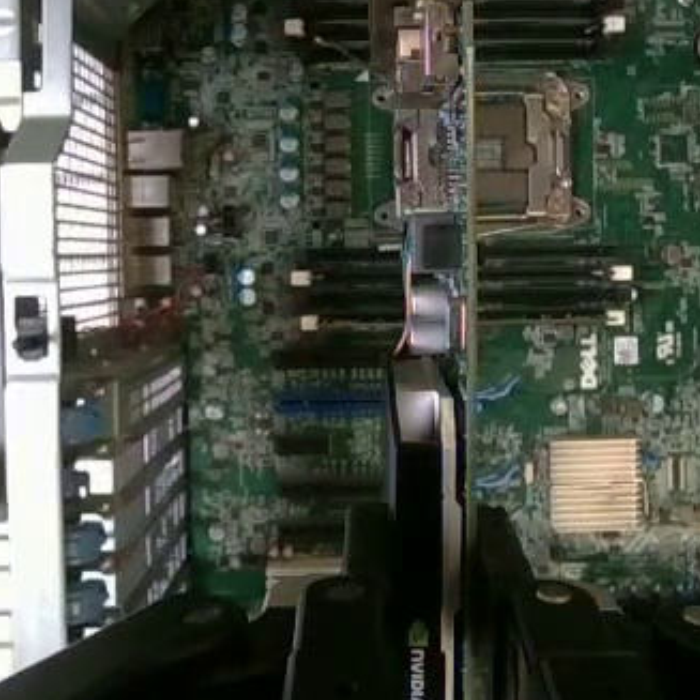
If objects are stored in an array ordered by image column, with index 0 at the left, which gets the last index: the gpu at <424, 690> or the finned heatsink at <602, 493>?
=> The finned heatsink.
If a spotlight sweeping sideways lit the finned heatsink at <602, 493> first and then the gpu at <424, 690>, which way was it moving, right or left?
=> Left.
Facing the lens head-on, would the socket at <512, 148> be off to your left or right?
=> Left.
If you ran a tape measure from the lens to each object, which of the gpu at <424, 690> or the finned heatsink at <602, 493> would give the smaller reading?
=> The gpu.
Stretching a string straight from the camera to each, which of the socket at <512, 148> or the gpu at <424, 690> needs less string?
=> The gpu.
